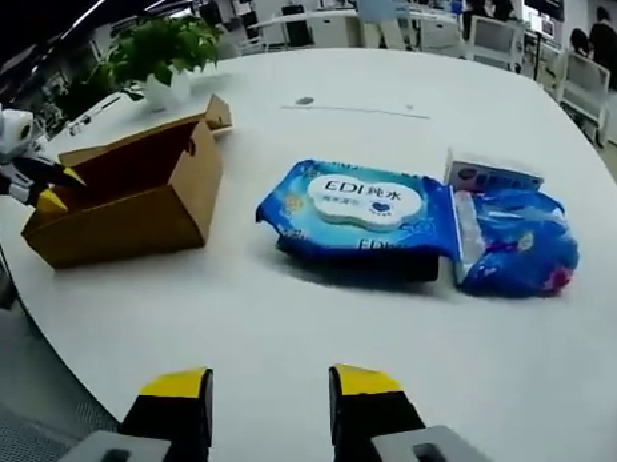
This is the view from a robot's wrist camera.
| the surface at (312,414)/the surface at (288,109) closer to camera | The surface at (312,414). |
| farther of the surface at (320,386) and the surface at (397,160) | The surface at (397,160). |
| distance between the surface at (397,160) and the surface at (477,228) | 17.7 cm. |
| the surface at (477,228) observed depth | 21.3 cm. |
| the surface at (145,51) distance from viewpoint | 51.5 cm. |
